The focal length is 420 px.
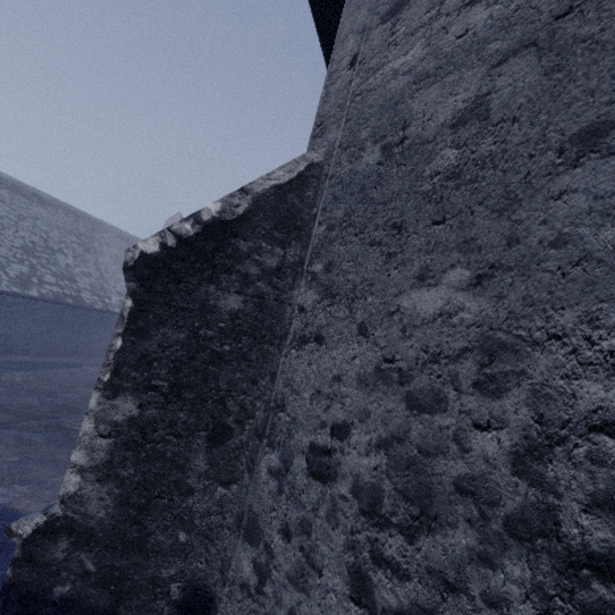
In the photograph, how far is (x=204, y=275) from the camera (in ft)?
9.60

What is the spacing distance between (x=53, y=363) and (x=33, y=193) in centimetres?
1206

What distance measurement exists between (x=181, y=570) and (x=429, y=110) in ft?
10.5

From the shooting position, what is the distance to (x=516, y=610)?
53.8 inches

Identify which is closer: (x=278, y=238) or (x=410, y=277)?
(x=410, y=277)

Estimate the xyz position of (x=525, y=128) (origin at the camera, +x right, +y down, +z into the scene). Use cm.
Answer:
(95, -77, 177)

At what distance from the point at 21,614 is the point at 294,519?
1872 millimetres

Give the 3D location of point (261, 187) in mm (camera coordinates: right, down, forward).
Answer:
(-317, -851, 3002)

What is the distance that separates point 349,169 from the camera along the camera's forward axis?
2751mm

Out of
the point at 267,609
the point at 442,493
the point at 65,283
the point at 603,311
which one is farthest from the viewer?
the point at 65,283

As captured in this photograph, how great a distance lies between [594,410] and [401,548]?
38.3 inches

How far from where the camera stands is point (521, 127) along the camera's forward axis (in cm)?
179

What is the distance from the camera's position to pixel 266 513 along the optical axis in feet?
8.42

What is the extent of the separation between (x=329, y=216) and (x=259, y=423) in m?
1.46

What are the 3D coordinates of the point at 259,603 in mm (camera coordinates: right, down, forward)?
(-259, 1662, 2412)

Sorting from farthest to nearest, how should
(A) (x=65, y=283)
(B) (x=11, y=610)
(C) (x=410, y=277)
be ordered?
(A) (x=65, y=283), (B) (x=11, y=610), (C) (x=410, y=277)

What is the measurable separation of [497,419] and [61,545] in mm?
2793

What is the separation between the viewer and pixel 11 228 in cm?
2282

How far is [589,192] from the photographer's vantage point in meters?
1.49

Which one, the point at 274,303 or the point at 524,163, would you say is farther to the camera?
the point at 274,303

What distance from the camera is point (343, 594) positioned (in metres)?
1.96

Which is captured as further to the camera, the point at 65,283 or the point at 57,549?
the point at 65,283

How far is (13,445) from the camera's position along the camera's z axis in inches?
393
